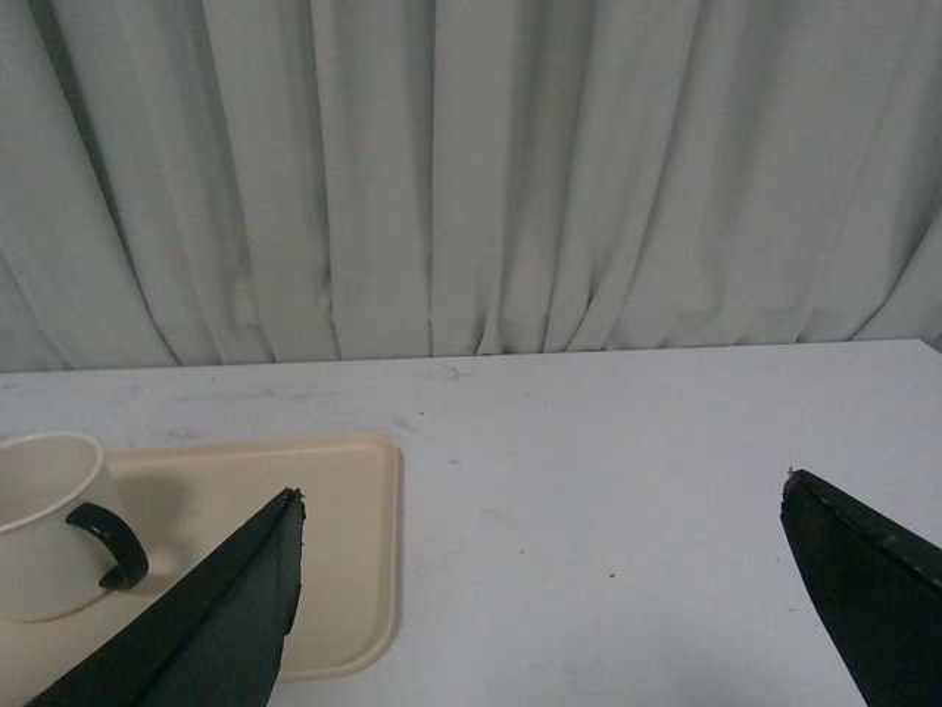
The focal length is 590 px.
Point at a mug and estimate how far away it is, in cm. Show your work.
Location: (69, 548)
Edge pixels: (74, 432), (74, 610)
Size in pixels = 610 - 432 = 178 px
Real size ≈ 11.5 cm
Depth = focal length · real size / size in pixels = 590 · 11.5 / 178 = 38.1 cm
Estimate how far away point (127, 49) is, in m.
0.433
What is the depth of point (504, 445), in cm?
51.7
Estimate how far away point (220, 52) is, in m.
0.437
